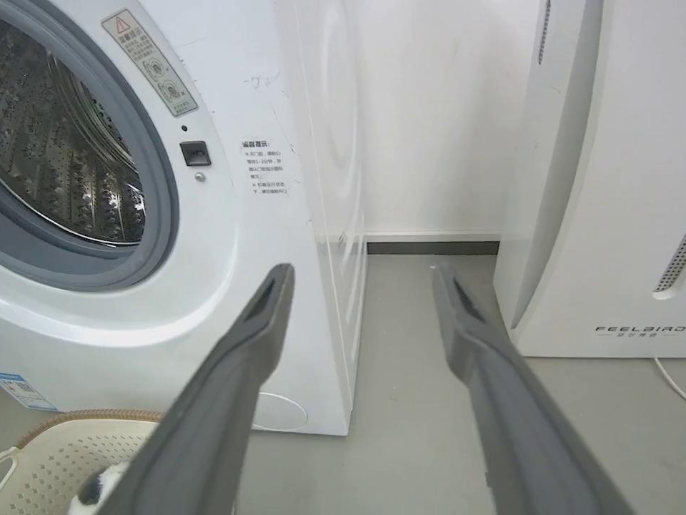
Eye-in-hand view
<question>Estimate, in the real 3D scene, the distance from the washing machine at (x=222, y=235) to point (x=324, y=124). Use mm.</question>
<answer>160 mm</answer>
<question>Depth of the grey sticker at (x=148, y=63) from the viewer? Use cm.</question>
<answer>27.6 cm</answer>
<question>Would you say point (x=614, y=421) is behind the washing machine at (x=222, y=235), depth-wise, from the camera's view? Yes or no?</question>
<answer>Yes</answer>
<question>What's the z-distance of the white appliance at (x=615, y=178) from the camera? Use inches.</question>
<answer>16.0 in</answer>
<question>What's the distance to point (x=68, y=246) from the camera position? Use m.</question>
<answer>0.503 m</answer>
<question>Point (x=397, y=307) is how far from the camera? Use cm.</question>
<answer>80.7 cm</answer>
